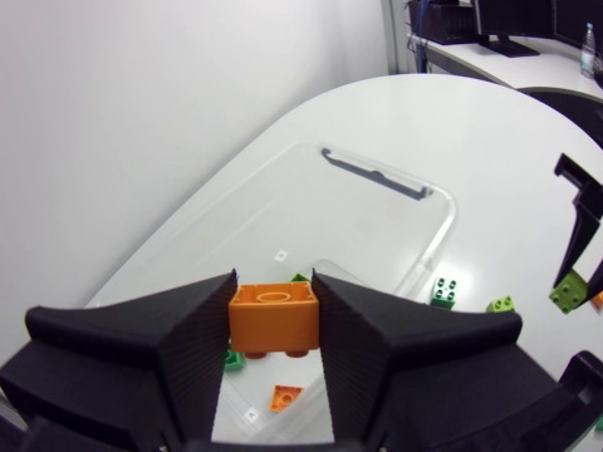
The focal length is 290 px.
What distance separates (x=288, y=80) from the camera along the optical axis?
0.730 metres

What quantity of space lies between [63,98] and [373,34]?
1300mm

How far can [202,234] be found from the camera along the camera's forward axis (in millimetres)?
257

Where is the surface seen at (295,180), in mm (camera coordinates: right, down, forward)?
(-6, -50, 311)

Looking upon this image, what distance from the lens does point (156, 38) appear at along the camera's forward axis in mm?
384

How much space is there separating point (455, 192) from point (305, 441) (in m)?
0.429

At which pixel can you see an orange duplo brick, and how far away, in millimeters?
(274, 317), 95 millimeters

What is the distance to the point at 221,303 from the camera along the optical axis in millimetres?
84

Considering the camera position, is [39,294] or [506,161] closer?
[39,294]

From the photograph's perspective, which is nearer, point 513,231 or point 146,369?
point 146,369

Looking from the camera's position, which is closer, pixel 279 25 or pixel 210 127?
pixel 210 127

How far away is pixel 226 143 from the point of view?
0.623m

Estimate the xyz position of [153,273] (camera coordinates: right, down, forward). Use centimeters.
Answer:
(-13.3, 4.5, 23.2)

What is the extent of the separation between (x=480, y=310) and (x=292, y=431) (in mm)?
290

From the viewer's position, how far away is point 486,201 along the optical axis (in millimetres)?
410

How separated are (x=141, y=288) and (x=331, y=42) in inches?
37.78

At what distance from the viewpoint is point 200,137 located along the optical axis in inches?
21.89

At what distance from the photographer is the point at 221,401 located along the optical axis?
0.947ft
